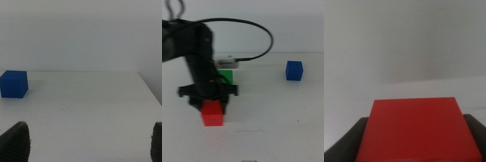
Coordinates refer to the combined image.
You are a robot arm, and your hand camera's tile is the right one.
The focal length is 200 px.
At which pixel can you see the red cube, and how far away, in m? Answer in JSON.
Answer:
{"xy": [418, 130], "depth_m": 0.097}

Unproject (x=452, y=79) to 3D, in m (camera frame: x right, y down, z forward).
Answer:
(0.040, -0.001, 0.170)

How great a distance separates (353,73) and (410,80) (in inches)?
1.89

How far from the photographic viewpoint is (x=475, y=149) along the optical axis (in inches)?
3.54

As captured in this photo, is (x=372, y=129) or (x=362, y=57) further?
(x=362, y=57)

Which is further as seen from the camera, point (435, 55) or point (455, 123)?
point (435, 55)

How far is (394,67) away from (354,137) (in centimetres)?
8.6

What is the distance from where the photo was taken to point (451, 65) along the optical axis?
167mm

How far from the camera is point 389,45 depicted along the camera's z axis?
0.164 metres

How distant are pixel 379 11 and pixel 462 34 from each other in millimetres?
67

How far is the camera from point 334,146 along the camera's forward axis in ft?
0.288

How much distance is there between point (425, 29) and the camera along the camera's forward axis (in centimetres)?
15.9

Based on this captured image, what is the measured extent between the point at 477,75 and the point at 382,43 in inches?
3.27

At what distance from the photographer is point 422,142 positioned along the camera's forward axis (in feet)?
0.290

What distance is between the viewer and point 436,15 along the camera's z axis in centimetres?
15.6

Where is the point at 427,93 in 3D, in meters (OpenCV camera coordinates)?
(0.020, 0.011, 0.175)

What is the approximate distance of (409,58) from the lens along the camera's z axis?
0.545ft

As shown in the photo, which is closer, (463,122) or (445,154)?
(445,154)
